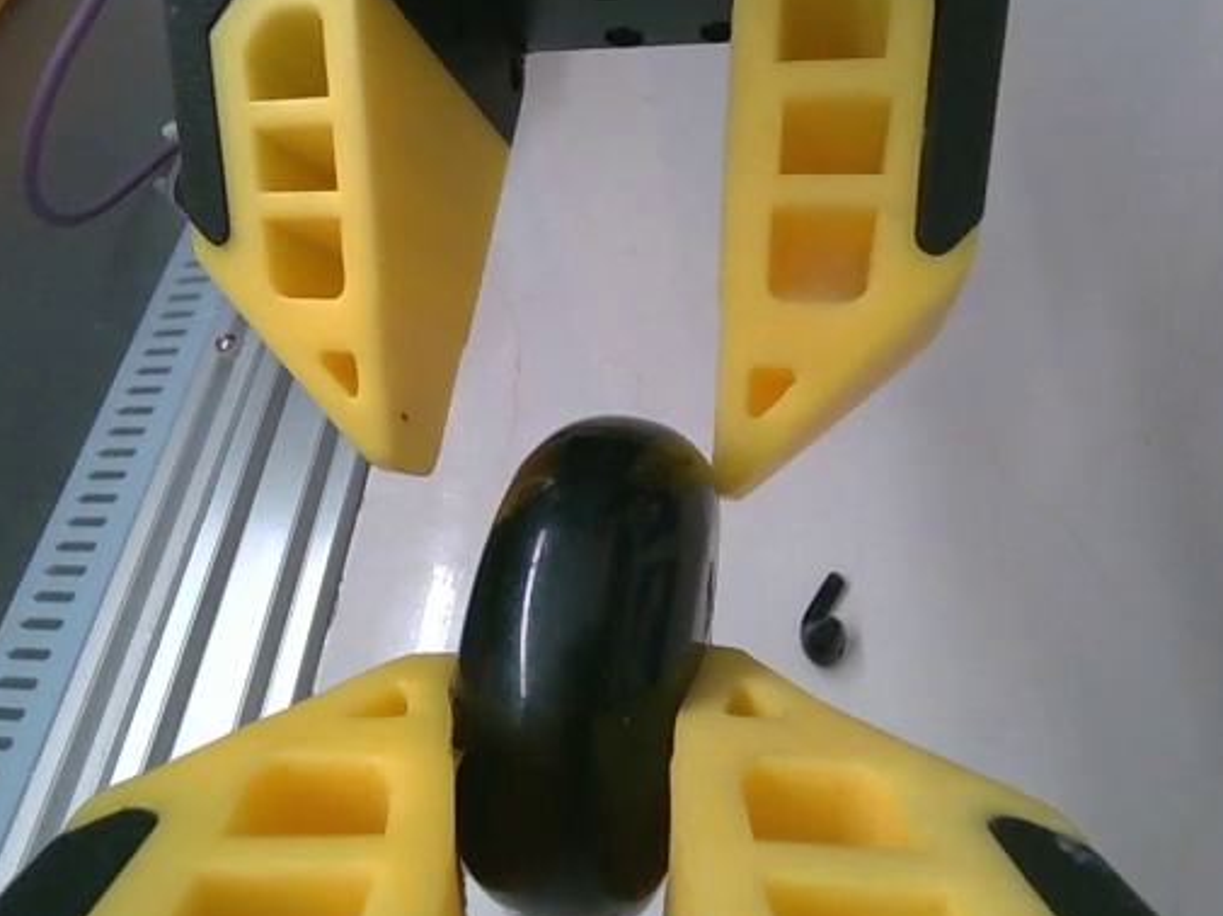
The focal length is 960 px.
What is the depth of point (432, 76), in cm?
12.8
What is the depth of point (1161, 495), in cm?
30.7
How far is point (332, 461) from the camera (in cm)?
37.9
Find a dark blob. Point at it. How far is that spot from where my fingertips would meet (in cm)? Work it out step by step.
Where the fingertips would meet: pixel (568, 708), depth ≈ 9.4 cm
Dark blob: pixel (589, 609), depth ≈ 7.7 cm
Forward = object depth − fingertip depth = 7.7 − 9.4 = -1.7 cm
Right of the fingertips ≈ 0.1 cm
Down from the fingertips ≈ -1.4 cm
Total distance = √(forward² + right² + down²) = √((-1.7)² + 0.1² + (-1.4)²) = 2.2 cm
